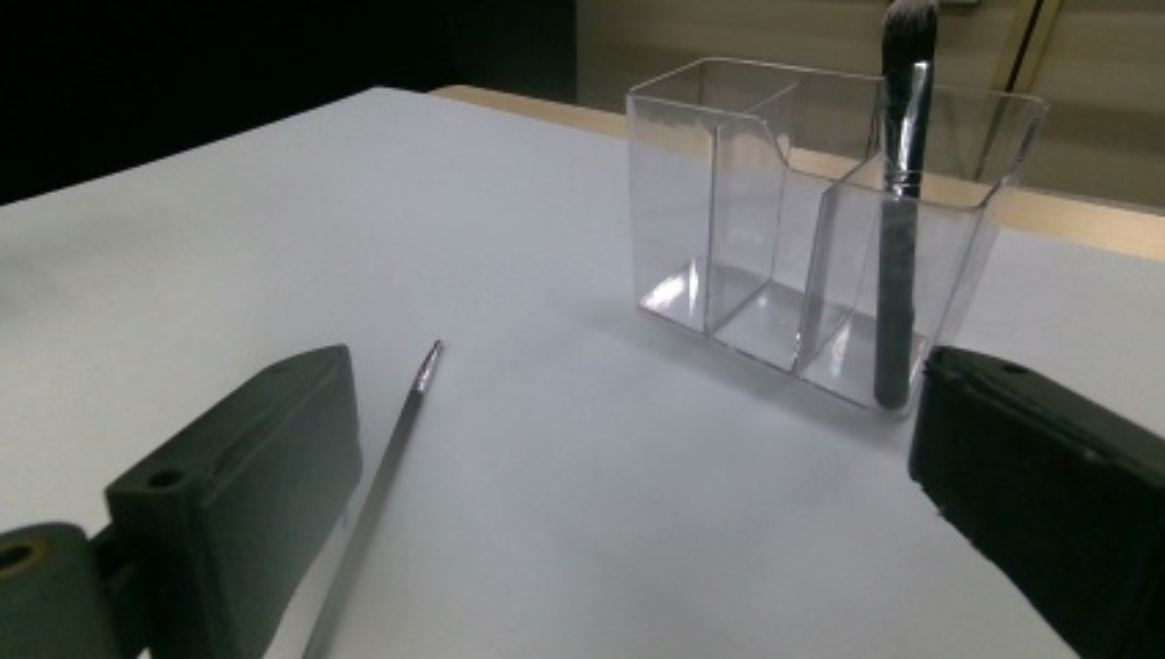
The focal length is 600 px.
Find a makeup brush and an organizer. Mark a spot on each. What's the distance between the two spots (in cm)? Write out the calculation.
Makeup brush: pixel (899, 135), depth ≈ 20.4 cm
Organizer: pixel (759, 199), depth ≈ 20.6 cm
Offset across the image ≈ 5.3 cm
Depth offset = 20.6 - 20.4 = 0.2 cm
Straight-line distance = √(offset across the image² + depth offset²) = √(5.3² + 0.2²) = 5.3 cm
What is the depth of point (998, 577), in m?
0.167
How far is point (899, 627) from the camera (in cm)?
15.9
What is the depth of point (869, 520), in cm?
18.5
